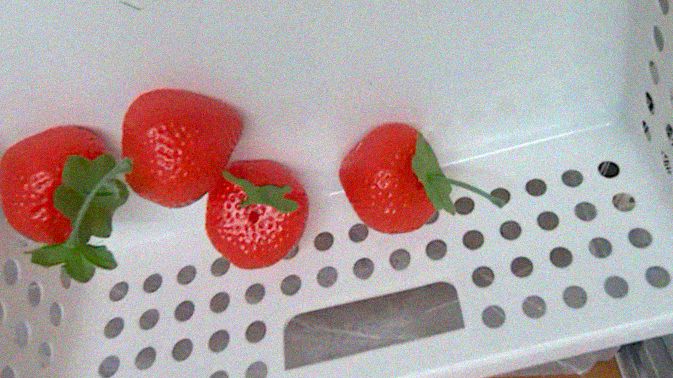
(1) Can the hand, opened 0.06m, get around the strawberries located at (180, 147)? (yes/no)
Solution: yes
